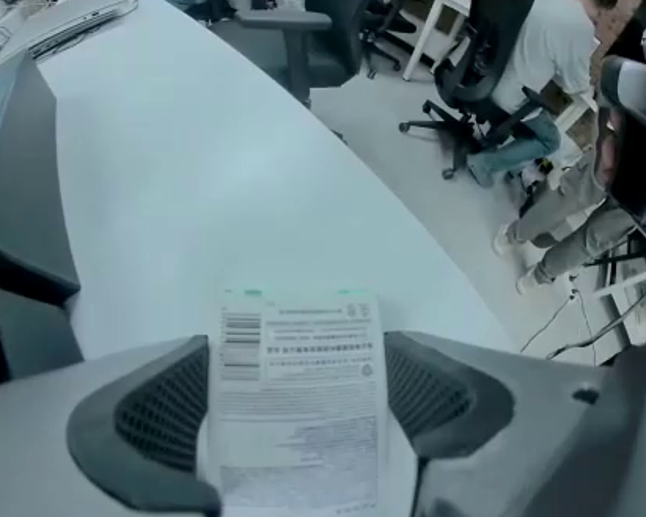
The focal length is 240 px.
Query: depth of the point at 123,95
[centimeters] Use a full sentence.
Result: From where the picture was taken, the point at 123,95 is about 14.0 centimeters away.
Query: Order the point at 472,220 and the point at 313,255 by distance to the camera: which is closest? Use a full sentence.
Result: Between the point at 472,220 and the point at 313,255, the one more in the foreground is the point at 313,255.
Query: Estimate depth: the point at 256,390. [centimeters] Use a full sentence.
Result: The point at 256,390 has a depth from the camera of 9.0 centimeters.
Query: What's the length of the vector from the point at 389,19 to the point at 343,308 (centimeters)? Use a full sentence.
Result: The actual distance between the point at 389,19 and the point at 343,308 is close to 194.8 centimeters.
